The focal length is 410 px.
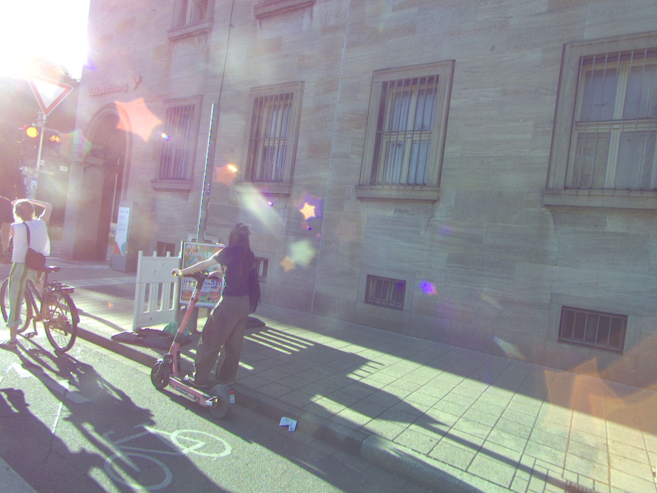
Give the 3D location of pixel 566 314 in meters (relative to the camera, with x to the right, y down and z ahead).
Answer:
(3.61, 1.00, 5.92)

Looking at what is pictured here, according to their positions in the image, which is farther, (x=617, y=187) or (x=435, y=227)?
(x=435, y=227)

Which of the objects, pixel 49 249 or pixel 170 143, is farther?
pixel 170 143

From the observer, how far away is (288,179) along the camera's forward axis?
896cm

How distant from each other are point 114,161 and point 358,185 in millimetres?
11005

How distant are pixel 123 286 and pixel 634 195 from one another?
1019 cm

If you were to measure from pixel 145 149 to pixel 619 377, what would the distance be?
12.4 meters

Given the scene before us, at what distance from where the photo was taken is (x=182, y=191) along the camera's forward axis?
1094 cm

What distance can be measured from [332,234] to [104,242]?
10.5 meters

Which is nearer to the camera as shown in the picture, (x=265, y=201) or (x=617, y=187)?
(x=617, y=187)

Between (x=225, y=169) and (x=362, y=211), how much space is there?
409 centimetres

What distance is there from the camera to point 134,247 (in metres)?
12.0

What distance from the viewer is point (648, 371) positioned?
17.1 feet

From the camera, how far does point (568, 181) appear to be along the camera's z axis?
6121 millimetres

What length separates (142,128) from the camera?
40.6 ft

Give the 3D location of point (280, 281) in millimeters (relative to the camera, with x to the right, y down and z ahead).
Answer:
(-1041, 740, 8931)

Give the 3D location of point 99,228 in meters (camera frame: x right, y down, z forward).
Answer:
(-8.11, -0.62, 14.87)

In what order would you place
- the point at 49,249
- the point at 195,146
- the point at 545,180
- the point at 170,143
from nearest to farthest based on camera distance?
the point at 49,249, the point at 545,180, the point at 195,146, the point at 170,143

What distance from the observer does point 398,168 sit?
311 inches

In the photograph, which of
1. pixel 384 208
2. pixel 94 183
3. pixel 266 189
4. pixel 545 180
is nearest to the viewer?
pixel 545 180

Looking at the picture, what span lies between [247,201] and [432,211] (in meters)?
4.59

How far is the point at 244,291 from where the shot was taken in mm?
4066

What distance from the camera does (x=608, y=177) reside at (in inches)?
232
